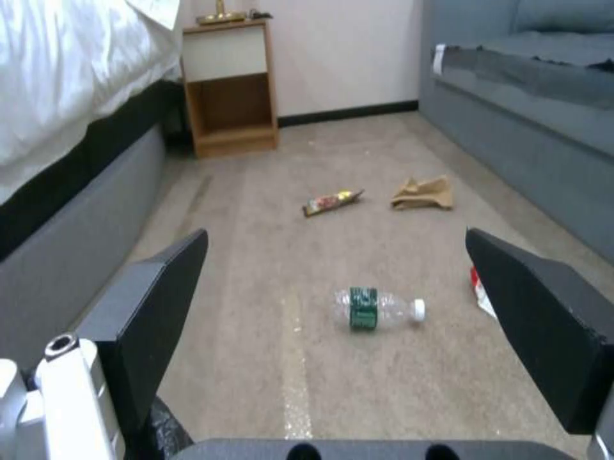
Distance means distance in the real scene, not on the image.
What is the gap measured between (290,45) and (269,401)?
1486mm

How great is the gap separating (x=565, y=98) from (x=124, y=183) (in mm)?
1196

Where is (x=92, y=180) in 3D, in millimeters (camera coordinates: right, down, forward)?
(-566, -103, 814)

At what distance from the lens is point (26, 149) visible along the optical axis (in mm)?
561

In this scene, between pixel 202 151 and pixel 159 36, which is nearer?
pixel 159 36

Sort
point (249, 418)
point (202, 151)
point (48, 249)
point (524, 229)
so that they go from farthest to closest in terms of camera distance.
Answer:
point (202, 151) > point (524, 229) > point (48, 249) > point (249, 418)

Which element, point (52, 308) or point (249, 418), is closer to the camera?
point (249, 418)

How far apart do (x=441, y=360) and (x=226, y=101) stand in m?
1.43

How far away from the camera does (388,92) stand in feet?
5.86

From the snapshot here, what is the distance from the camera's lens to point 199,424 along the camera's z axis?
0.51 metres

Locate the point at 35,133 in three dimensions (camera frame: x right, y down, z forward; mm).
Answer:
(-507, -138, 577)

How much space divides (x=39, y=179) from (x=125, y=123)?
0.40 meters

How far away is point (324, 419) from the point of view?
0.50 metres

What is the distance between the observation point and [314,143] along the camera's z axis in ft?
5.04

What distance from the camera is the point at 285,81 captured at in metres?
1.72

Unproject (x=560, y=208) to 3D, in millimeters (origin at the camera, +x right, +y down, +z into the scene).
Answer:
(662, -48, 819)

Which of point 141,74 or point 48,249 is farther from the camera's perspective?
point 141,74

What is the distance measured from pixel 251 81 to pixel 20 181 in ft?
3.85

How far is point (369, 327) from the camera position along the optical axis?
63.0 cm

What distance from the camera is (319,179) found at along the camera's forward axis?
47.28 inches

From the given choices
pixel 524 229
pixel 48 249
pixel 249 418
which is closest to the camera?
pixel 249 418

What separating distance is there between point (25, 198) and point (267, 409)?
553 millimetres

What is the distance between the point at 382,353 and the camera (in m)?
0.58
